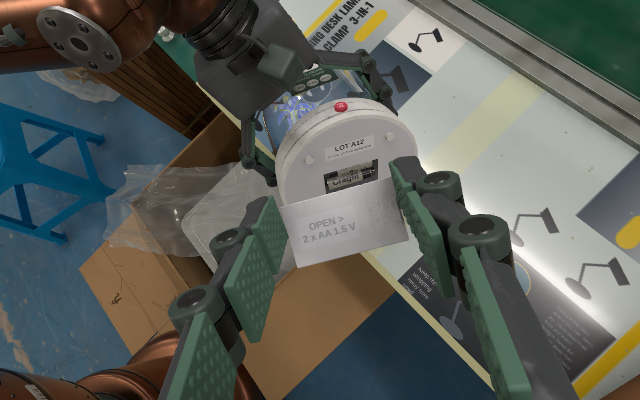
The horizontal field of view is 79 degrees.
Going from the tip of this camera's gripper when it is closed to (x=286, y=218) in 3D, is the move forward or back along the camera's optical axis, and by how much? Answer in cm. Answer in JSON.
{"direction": "forward", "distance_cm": 2.5}

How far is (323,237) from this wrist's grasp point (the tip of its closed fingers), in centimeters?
2.6

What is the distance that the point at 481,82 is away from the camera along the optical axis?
0.534 metres

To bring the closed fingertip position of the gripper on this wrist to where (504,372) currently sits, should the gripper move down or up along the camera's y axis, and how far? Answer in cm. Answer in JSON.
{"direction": "down", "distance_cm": 2.1}

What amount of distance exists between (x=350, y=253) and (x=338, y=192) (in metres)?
0.031

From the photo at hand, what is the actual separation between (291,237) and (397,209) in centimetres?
5.4

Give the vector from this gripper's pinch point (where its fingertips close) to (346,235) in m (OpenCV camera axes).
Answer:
(0.006, 0.009, 0.022)

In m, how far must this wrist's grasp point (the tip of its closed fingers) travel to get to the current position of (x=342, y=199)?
0.023

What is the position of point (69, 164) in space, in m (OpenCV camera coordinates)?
(-1.105, -0.157, 1.726)

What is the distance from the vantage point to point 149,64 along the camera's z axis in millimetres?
928

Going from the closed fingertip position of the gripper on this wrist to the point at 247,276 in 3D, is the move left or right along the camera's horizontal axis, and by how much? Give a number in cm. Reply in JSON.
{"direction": "left", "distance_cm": 3.2}

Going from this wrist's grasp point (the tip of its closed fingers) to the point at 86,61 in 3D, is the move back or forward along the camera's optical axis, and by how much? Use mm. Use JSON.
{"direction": "forward", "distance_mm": 76}

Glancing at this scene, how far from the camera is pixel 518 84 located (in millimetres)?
520

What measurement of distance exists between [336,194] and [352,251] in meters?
0.029

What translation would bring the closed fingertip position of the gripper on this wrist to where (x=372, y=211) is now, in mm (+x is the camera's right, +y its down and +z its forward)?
(18, -3, 20)

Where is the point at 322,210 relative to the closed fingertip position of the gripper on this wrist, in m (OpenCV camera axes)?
(-0.006, -0.003, 0.023)

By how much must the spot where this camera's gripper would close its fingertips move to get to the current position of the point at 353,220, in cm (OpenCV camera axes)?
(0.9, 0.2, 2.1)

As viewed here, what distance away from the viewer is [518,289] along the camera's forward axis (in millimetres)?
93

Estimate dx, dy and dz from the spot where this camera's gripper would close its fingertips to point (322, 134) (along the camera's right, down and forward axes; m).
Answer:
(-0.005, -0.068, 0.183)

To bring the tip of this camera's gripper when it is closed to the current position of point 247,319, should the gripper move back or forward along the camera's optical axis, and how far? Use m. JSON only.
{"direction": "back", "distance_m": 0.044}
